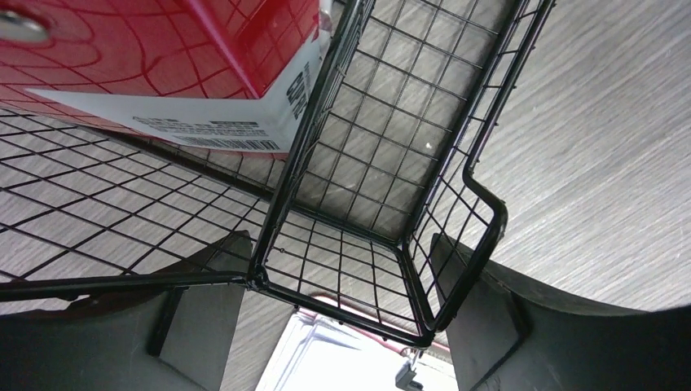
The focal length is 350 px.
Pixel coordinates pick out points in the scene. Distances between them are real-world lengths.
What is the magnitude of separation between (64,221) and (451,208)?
0.189 m

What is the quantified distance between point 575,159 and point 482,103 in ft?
0.172

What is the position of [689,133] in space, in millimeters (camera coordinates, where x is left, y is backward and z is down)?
(-156, -158, -28)

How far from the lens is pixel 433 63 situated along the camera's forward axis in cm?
15.1

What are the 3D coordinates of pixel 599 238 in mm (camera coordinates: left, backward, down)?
(-125, -171, 21)

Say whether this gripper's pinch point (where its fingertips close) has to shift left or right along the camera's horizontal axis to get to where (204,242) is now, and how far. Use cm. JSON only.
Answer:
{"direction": "left", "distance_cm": 6.5}

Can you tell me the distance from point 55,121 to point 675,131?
0.283m

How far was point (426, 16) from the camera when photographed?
0.146m

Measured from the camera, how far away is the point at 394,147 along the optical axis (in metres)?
0.161

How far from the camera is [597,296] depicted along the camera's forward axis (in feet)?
0.589

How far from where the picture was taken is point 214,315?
0.361 feet

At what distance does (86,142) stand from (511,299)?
0.610ft

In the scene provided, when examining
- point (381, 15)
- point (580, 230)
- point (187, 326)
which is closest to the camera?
point (187, 326)

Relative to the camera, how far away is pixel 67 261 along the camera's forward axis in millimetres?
179

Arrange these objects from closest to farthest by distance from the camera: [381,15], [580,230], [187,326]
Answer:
[187,326] < [381,15] < [580,230]

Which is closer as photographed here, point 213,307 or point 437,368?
point 213,307

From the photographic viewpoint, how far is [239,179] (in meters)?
0.166

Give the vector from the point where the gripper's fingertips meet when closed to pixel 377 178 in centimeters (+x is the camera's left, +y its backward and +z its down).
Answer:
(-1.8, -1.6, -2.7)

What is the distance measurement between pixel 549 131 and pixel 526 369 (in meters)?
0.122

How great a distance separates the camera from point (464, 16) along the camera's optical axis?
0.480ft

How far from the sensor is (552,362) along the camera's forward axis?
6.3 centimetres

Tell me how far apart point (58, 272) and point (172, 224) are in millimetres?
69

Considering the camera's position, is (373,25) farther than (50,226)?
No

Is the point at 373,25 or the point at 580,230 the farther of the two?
the point at 580,230

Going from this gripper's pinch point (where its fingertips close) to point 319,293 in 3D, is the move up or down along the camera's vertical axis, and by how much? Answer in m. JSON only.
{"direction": "down", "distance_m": 0.031}

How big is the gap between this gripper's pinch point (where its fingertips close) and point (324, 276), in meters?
0.037

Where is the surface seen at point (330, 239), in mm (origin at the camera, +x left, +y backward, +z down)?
(7, -173, 21)
